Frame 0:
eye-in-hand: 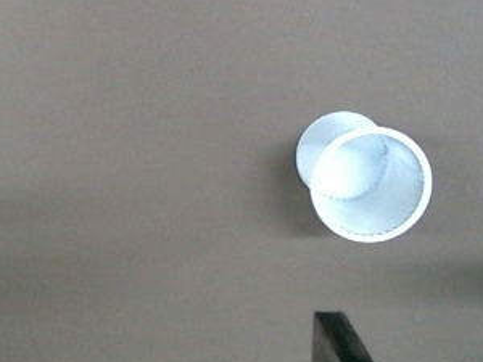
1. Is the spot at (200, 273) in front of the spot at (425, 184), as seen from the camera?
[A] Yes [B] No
[B]
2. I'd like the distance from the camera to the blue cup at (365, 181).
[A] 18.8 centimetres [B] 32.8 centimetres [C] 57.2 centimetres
[C]
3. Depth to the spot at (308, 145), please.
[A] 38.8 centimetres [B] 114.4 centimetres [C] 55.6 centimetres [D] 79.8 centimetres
[C]
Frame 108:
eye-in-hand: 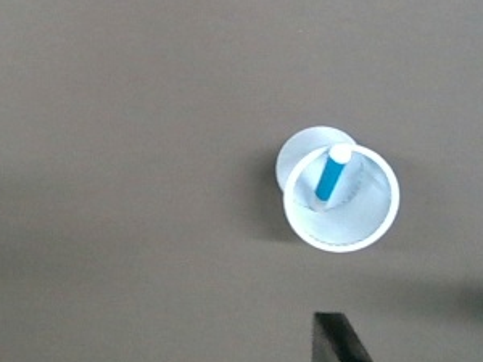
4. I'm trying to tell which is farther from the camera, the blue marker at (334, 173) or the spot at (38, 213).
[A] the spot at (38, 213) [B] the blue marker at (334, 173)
[A]
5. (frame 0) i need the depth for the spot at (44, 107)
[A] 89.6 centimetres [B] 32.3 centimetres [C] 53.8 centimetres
[C]
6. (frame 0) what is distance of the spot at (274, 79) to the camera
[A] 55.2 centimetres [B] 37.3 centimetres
[A]
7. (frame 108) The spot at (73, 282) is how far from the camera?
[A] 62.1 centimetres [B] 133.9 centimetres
[A]
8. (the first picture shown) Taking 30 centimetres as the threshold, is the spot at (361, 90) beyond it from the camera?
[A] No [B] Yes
[B]
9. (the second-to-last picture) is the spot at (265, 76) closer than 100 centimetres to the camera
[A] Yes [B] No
[A]
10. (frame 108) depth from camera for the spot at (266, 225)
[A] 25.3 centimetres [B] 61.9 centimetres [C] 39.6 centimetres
[B]
